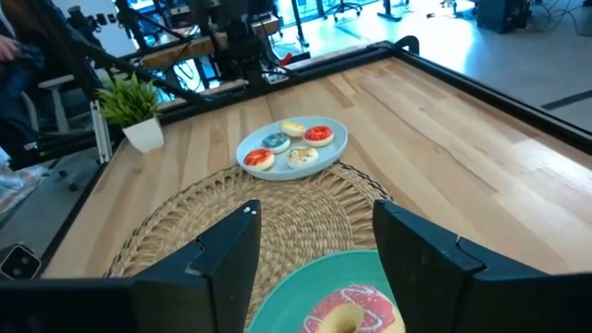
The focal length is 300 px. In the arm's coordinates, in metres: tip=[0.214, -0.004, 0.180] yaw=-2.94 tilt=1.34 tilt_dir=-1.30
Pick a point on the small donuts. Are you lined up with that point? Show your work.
Small donuts: at (275, 141)
Going straight down, the gripper lands: below the picture
Offset right in the picture ≈ -0.090 m
Offset up in the picture ≈ 0.367 m
Picture right, in the arm's axes = (cos(yaw), sin(yaw)) = (cos(-2.94), sin(-2.94)) = (-0.980, -0.200)
Picture up, in the arm's axes = (-sin(yaw), cos(yaw)) = (0.200, -0.980)
Move = offset right × picture right + offset up × picture up = -0.090 × (-0.980, -0.200) + 0.367 × (0.200, -0.980) = (0.162, -0.342) m
Goal = tip + move = (0.214, -0.004) + (0.162, -0.342) = (0.376, -0.346) m
Distance to move = √(0.162² + (-0.342)²) = 0.378 m
Lined up (within 0.02 m)? 0.378 ≥ 0.02, so no
